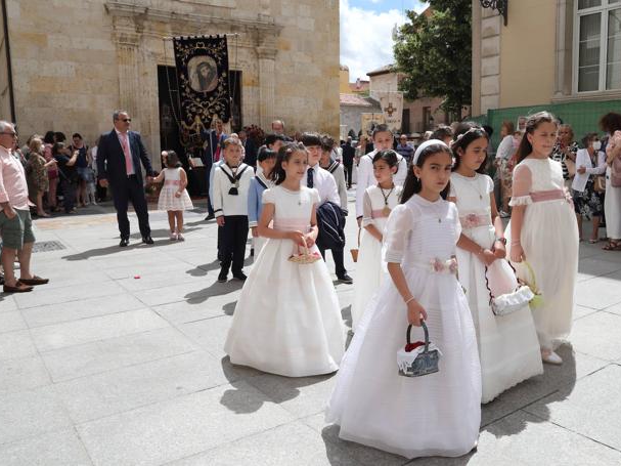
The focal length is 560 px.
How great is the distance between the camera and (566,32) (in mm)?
11807

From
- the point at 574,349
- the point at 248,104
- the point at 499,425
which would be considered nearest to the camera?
the point at 499,425

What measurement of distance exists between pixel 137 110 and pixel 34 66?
276 centimetres

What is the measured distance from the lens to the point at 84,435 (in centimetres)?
321

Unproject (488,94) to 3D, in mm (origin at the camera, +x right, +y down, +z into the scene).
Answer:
(4268, -3312, 13427)

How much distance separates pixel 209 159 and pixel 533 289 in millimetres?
9377

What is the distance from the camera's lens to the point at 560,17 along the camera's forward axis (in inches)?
464

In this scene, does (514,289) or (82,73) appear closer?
(514,289)

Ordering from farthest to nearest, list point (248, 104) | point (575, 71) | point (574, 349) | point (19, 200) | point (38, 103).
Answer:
point (248, 104)
point (38, 103)
point (575, 71)
point (19, 200)
point (574, 349)

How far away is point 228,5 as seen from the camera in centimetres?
1686

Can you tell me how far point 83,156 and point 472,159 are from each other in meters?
12.6

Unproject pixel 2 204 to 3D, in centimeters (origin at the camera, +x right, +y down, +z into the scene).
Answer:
(-341, -32, 613)

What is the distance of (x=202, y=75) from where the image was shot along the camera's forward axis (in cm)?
1387

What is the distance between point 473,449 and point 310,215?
206 cm

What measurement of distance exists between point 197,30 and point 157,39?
1.29m

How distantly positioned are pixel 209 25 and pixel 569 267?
14.7 metres

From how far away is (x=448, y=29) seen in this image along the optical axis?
90.2 feet

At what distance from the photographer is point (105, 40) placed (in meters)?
15.1

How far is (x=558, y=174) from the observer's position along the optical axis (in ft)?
14.0

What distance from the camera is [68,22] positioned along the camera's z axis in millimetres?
14550

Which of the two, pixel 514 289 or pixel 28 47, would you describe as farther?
pixel 28 47

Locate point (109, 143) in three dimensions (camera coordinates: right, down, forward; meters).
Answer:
(-3.31, -1.47, 9.17)

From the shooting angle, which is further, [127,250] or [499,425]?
[127,250]
